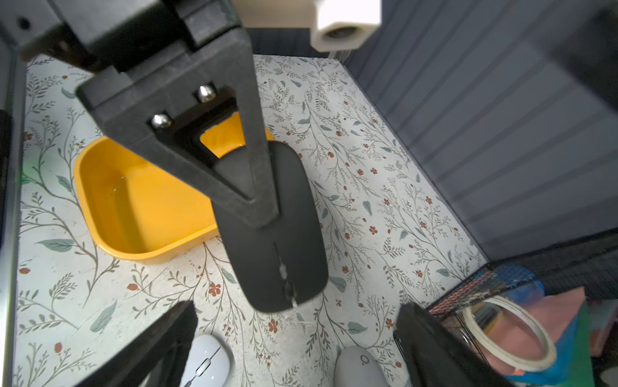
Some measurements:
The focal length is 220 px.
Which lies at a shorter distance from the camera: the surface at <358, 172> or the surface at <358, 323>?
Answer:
The surface at <358, 323>.
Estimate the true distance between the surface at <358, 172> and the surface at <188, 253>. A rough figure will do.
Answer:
Roughly 35 centimetres.
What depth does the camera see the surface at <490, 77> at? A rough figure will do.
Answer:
Roughly 43 centimetres.
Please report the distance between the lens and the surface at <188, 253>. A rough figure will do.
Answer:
Roughly 29 centimetres.
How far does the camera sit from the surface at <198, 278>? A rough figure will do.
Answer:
Roughly 28 centimetres.
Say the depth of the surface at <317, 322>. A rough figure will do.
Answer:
Roughly 30 centimetres.
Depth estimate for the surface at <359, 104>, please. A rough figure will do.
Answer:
Roughly 61 centimetres.
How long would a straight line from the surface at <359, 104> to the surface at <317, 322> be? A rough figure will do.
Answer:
Roughly 52 centimetres.
